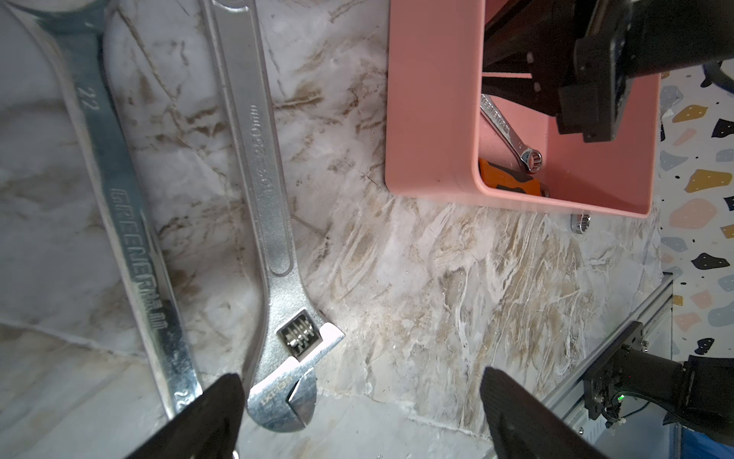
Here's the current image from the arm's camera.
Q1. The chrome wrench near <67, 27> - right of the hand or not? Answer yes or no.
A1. no

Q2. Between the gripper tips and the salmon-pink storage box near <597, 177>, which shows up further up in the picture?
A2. the salmon-pink storage box near <597, 177>

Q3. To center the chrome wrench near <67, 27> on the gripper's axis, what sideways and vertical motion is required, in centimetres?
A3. left 12 centimetres; up 11 centimetres

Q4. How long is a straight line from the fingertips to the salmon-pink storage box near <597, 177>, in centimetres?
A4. around 29 centimetres

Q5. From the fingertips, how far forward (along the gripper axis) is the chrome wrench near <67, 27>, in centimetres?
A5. around 7 centimetres

